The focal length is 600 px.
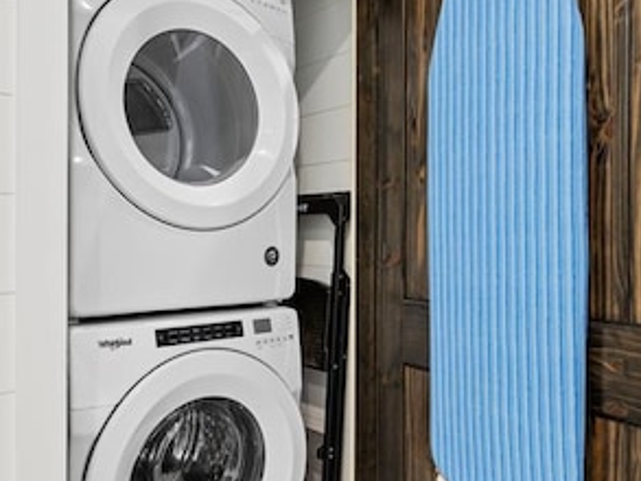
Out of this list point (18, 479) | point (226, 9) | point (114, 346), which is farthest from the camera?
point (226, 9)

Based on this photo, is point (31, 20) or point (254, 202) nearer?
point (31, 20)

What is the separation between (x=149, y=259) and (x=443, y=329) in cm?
66

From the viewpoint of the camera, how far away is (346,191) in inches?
70.0

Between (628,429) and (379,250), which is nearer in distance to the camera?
(628,429)

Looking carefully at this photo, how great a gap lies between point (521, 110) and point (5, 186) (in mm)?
938

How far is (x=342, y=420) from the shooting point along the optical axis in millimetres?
1741

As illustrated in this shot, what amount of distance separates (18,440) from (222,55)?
0.99m

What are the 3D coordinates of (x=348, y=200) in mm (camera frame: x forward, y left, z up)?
(1758, -78, 113)

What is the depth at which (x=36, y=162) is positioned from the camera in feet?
3.51

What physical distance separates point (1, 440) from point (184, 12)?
3.24 feet

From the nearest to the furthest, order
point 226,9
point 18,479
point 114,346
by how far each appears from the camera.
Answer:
point 18,479 < point 114,346 < point 226,9

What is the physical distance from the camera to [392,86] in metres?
1.56

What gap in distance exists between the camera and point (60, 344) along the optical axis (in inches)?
43.2

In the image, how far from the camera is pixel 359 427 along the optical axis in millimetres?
1658

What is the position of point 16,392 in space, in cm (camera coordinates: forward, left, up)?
(105, 55, -27)

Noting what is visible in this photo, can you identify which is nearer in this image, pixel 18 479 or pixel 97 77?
pixel 18 479

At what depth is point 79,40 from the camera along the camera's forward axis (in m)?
1.23

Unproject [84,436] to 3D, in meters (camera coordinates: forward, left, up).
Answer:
(1.18, 0.48, -0.40)

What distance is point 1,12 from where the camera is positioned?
105 cm

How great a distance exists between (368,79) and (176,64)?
1.66ft

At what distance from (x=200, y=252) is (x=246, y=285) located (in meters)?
0.16

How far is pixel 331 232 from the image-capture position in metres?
1.86
